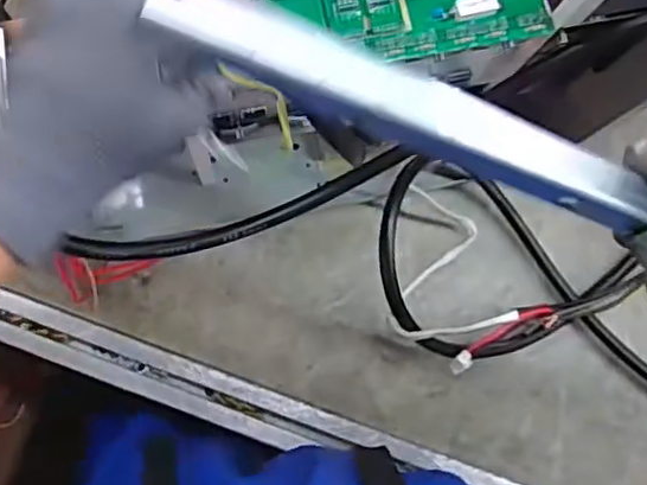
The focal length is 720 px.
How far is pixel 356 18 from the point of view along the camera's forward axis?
39.6 cm

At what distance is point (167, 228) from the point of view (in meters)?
0.623

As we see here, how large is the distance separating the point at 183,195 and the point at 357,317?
0.592ft

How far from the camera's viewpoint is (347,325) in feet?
2.094

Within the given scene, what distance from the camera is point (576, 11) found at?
0.387 metres

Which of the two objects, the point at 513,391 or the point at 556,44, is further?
the point at 513,391

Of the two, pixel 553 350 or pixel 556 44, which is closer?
pixel 556 44

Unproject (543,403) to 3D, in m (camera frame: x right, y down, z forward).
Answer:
(0.170, 0.122, 0.640)

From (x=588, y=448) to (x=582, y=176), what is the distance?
44.5 centimetres

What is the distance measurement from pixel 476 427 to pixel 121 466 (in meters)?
0.283

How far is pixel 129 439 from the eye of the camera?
62.8cm

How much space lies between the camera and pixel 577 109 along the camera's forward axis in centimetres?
56.3

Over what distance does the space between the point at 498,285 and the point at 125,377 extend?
324 millimetres

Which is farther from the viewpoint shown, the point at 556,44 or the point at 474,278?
the point at 474,278

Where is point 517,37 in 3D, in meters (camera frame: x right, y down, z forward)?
(0.106, -0.116, 0.408)

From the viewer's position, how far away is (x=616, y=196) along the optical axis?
0.255 meters

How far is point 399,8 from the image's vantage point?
399 millimetres

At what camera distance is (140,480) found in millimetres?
557

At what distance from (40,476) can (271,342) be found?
1.669 ft

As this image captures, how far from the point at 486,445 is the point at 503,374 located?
56mm

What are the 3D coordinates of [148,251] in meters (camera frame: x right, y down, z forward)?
(-0.107, 0.005, 0.432)
